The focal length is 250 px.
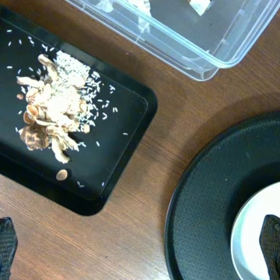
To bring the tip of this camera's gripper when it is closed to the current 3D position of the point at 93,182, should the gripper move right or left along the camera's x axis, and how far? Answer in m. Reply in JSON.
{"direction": "left", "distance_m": 0.067}

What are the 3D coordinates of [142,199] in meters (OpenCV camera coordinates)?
(0.004, 0.088, 0.375)

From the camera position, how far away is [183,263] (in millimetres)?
381

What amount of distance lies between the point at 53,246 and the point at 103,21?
336mm

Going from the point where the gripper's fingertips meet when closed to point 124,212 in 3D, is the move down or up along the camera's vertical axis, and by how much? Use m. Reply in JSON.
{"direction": "down", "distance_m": 0.074}

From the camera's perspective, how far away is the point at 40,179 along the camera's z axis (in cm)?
36.1

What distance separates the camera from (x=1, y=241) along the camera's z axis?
0.085 m

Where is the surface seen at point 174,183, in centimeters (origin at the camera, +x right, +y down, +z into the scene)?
(5.1, 6.4, 37.5)

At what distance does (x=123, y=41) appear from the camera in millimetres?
359

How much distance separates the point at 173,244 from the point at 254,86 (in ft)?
0.868

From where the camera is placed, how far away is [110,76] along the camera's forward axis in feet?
1.169

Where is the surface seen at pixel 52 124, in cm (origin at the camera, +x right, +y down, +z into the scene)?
(-12.2, -2.2, 35.3)

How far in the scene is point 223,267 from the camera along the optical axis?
38.3 cm

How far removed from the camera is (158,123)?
369 millimetres

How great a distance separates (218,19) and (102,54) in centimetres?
17.3

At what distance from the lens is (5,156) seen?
0.361m

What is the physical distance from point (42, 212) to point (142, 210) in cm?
14.8

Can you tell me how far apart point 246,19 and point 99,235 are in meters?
0.379

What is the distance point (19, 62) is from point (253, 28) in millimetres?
305

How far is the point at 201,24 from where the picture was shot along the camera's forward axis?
1.184 feet

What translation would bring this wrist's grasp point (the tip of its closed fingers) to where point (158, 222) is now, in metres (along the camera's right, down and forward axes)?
(0.028, 0.090, 0.283)

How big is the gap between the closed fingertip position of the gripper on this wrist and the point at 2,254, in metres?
0.048
